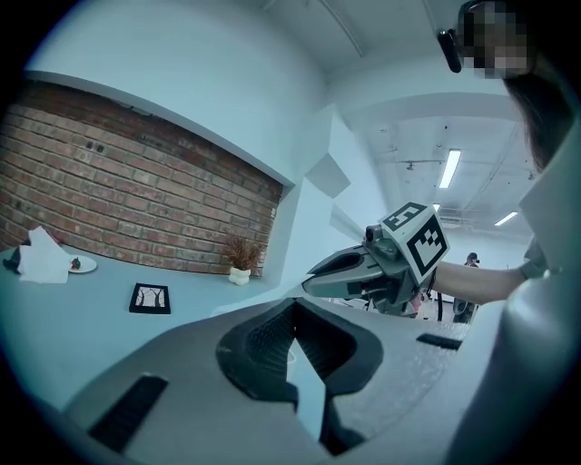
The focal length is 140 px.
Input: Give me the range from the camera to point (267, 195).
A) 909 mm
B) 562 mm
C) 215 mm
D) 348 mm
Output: A) 909 mm
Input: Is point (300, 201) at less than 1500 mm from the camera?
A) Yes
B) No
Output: A) Yes
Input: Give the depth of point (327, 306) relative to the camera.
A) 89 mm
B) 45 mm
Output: A) 89 mm
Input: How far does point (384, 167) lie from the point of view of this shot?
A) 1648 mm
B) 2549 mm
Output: B) 2549 mm
